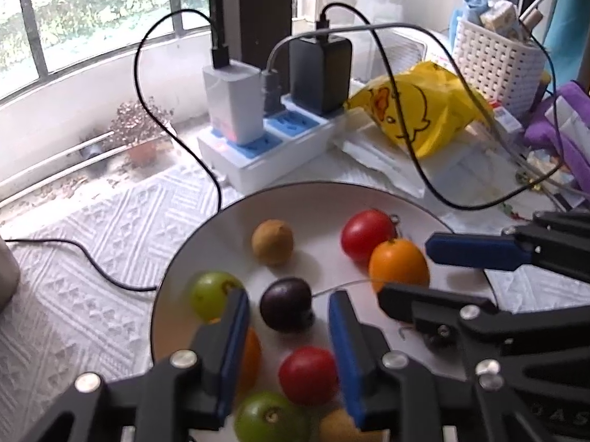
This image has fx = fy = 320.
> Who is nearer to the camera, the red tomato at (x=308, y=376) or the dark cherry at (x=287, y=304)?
Pretty sure it's the red tomato.
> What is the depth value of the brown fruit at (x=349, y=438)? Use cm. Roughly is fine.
About 10 cm.
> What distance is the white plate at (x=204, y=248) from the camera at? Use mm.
That's 174 mm.
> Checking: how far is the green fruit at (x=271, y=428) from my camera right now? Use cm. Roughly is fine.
About 10 cm from the camera.
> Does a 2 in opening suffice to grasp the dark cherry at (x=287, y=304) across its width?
yes
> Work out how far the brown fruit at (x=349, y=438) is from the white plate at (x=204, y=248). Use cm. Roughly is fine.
Somewhere around 12 cm.
